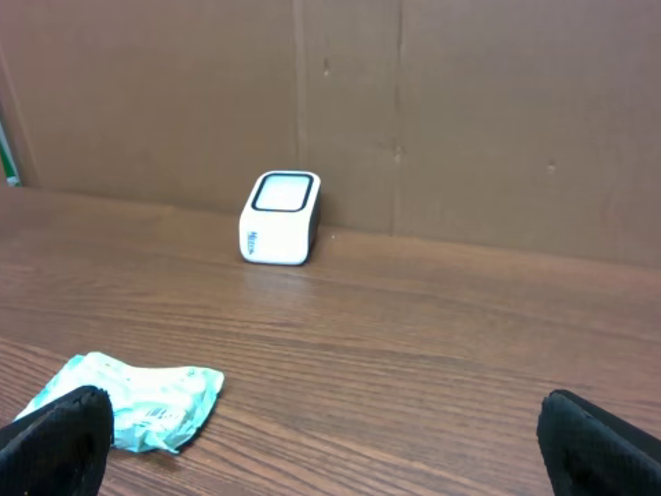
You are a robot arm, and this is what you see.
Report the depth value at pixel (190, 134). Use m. Close to 0.725 m.
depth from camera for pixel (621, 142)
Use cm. The depth is 50.6 cm.
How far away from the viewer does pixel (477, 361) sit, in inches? The depth is 15.5 in.
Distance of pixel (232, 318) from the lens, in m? It's roughly 0.461 m from the lens.
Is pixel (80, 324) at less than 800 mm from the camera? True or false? True.
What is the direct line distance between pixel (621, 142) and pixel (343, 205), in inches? ~14.1 in
